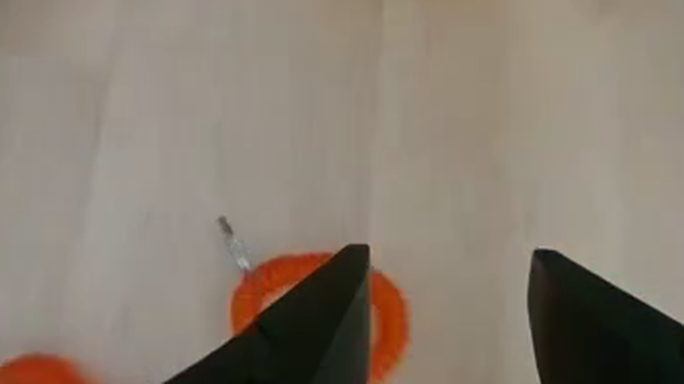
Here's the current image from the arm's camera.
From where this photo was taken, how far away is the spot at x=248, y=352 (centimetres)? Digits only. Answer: 6.9
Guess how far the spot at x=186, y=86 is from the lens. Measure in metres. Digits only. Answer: 0.209
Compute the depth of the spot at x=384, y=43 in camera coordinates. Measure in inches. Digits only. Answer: 8.6
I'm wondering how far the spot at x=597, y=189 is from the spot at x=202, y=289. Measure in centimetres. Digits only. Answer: 13.3
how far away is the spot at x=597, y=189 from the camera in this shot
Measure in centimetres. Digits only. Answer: 20.9
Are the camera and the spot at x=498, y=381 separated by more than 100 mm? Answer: Yes
